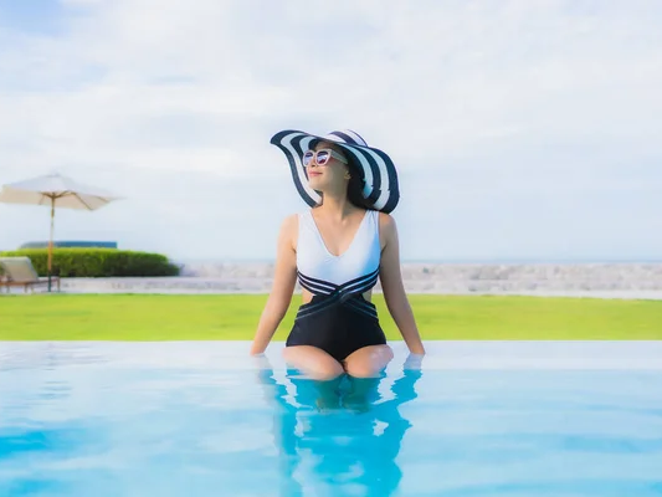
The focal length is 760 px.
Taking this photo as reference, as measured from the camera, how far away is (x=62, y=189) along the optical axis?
19780 mm

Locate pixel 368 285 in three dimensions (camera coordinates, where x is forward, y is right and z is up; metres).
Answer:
(4.36, 0.21, -0.21)

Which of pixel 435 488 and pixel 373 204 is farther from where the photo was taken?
pixel 373 204

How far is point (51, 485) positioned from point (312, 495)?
1.04 metres

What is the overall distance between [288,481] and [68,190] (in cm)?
1827

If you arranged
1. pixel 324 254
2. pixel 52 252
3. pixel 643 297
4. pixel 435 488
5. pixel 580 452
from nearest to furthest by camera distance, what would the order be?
1. pixel 435 488
2. pixel 580 452
3. pixel 324 254
4. pixel 643 297
5. pixel 52 252

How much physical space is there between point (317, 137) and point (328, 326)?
1.08m

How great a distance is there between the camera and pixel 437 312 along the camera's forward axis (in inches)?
530

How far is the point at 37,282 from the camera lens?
1925 centimetres

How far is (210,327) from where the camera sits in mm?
10918

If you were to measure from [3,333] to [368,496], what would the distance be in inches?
348

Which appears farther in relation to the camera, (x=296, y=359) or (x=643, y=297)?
(x=643, y=297)

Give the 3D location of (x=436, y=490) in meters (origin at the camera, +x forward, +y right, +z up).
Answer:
(2.92, 0.40, -0.93)

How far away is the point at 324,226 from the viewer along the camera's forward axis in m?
4.48

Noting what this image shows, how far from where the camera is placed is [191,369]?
17.7 ft

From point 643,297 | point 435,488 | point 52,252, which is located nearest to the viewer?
point 435,488

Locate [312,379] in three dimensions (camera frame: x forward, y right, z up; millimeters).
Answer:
(4410, -108, -758)

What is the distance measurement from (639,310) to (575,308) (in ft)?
3.56

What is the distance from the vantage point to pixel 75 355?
6.01 m

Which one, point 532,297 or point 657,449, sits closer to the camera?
point 657,449

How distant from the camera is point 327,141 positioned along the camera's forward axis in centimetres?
439

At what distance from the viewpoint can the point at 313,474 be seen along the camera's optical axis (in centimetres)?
309

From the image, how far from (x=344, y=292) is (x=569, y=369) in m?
2.08
